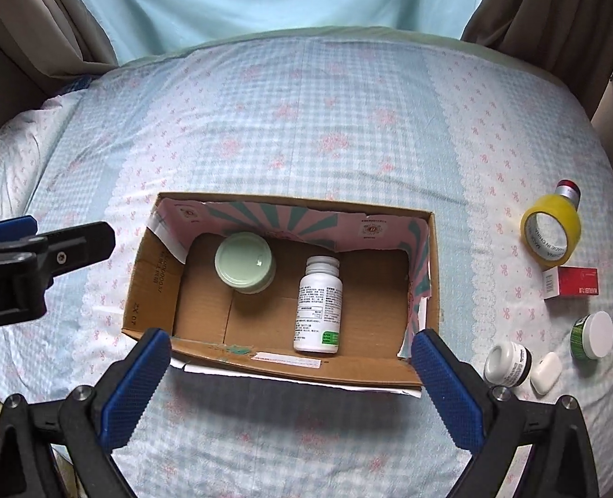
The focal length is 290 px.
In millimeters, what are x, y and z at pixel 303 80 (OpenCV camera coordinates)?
(-2, -319, 475)

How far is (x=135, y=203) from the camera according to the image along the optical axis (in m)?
0.42

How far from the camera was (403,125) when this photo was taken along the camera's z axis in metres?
0.42

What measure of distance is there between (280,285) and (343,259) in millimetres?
84

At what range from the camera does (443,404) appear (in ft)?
0.27

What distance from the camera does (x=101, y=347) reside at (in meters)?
0.34

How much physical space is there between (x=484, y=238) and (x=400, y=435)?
27.9 centimetres

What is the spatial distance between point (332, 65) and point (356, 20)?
43.0 centimetres

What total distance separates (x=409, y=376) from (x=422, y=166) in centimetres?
29.6

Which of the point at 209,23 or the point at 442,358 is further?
the point at 209,23

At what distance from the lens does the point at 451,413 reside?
77 millimetres

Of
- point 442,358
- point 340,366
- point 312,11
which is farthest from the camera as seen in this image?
point 312,11

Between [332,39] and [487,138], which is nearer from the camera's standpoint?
[487,138]

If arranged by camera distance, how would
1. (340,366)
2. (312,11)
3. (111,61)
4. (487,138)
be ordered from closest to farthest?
(340,366), (487,138), (312,11), (111,61)

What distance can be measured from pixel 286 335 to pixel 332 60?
51.5cm

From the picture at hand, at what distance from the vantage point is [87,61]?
61.4cm

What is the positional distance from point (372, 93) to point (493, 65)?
350 millimetres

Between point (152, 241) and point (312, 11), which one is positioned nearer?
point (152, 241)

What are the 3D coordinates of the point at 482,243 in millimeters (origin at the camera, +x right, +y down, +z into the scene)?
(245, -8, 343)

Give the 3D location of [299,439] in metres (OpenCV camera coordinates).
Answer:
(-0.005, 0.224, 0.281)

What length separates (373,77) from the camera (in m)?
0.46

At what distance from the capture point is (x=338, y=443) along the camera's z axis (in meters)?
0.28

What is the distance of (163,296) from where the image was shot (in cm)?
31.9
